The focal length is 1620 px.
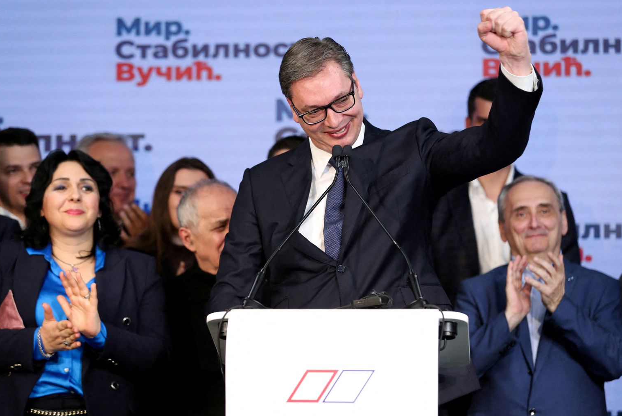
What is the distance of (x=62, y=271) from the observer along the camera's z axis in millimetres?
6432

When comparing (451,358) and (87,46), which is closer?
(451,358)

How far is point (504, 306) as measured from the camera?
720 cm

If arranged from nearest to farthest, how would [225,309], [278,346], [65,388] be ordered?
[278,346] < [225,309] < [65,388]

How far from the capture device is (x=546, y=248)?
7.35m

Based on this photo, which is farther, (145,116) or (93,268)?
(145,116)

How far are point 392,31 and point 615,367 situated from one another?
3053 millimetres

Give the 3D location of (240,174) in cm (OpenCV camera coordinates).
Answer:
(-39, -19, 903)

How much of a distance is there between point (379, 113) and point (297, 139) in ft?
2.17

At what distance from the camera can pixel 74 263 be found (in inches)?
266

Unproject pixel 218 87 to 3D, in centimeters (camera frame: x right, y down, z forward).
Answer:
(-52, -68, 913)

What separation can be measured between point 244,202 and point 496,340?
2.02 metres

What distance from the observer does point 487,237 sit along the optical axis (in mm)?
8438

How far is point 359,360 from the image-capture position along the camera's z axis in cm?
347

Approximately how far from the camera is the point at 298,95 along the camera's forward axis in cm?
477

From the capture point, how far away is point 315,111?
4.73m

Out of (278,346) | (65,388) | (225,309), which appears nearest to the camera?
(278,346)

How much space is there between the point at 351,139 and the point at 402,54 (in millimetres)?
4198

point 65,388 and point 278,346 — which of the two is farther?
point 65,388

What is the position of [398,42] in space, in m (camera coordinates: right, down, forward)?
(0.49, -0.92, 9.04)

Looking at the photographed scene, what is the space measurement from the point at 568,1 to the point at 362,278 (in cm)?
472

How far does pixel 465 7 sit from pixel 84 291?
3748mm

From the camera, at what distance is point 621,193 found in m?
8.60
